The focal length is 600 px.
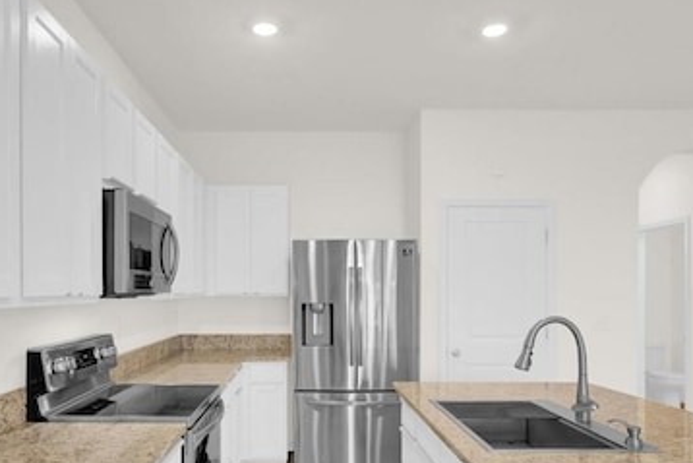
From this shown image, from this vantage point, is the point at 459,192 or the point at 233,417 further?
the point at 459,192

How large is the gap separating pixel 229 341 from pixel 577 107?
10.7 ft

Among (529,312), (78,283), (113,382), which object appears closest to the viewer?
(78,283)

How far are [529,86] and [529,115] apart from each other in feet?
1.80

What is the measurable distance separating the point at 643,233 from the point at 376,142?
3693 millimetres

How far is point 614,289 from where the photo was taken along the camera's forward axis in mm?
4598

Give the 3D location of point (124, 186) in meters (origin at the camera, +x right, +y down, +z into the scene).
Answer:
(-0.89, -0.17, 2.41)

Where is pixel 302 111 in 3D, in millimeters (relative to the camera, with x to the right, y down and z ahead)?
(-337, -889, 4659)

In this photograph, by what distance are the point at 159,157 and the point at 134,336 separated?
46.3 inches

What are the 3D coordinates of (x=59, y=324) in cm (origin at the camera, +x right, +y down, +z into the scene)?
(-126, 41, 254)

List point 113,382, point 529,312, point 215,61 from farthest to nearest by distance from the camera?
point 529,312 → point 215,61 → point 113,382

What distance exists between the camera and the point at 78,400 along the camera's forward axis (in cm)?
245

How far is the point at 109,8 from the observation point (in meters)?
2.96

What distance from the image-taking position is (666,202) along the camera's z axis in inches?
256

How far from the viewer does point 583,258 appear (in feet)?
15.1

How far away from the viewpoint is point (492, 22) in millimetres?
3222

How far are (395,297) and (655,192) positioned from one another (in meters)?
3.90

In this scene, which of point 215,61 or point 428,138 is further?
point 428,138

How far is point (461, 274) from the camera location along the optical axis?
4.53m

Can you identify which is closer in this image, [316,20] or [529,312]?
[316,20]

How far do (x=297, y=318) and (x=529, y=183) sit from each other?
2.01 m

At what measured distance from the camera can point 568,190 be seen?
466 cm

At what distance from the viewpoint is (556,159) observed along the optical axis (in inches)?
184
